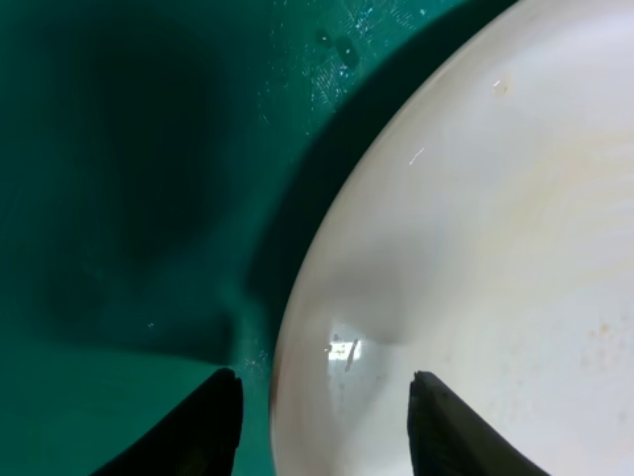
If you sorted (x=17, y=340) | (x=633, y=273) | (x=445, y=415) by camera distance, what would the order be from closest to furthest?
(x=445, y=415), (x=17, y=340), (x=633, y=273)

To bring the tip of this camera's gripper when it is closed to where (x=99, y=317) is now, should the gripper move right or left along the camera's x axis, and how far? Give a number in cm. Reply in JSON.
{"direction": "left", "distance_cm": 4.8}

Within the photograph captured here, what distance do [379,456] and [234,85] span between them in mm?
99

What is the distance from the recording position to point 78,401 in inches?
3.89

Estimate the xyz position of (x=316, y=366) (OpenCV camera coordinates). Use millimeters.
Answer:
(0, 31, 102)

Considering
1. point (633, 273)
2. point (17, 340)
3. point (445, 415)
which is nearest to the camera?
point (445, 415)

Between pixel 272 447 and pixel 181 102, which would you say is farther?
pixel 272 447

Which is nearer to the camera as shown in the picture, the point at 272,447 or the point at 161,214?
the point at 161,214

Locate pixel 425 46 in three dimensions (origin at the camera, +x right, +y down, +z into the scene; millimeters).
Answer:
(22, -39, 87)

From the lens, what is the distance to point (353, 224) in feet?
0.308

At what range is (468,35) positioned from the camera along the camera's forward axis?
8.7 centimetres

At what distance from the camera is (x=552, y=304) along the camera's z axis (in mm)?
114

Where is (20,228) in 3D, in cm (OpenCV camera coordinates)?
(-5.8, -0.2, 8.5)

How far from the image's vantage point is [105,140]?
0.083 metres

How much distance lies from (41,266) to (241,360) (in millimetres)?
47

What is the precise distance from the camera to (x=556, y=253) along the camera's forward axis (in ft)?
0.356

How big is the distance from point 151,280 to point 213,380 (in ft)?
0.083

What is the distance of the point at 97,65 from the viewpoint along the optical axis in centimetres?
7.9

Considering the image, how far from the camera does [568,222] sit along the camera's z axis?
106 millimetres

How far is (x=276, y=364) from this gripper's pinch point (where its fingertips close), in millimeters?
14

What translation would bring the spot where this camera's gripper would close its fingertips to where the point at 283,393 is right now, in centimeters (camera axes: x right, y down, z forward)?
(-0.9, 0.4, 0.9)

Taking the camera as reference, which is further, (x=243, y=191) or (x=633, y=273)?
(x=633, y=273)

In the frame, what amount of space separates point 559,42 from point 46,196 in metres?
0.109

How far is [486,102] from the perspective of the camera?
0.089 meters

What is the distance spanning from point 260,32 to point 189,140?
0.082 ft

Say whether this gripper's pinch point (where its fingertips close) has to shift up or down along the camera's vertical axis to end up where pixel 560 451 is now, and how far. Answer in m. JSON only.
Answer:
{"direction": "down", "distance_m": 0.034}

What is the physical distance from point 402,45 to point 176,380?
9.0 centimetres
